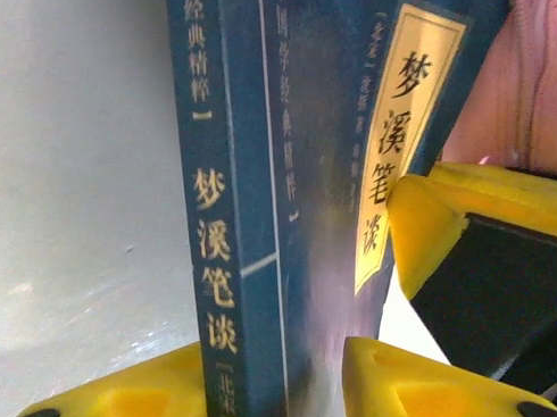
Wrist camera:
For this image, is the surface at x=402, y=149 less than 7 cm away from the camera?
nope
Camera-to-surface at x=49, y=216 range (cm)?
8.9 cm
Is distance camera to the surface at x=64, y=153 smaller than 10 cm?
yep
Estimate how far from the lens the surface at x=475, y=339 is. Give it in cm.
12.6 cm
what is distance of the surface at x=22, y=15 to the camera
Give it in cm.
7.3 cm
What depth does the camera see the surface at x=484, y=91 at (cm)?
15.4 cm
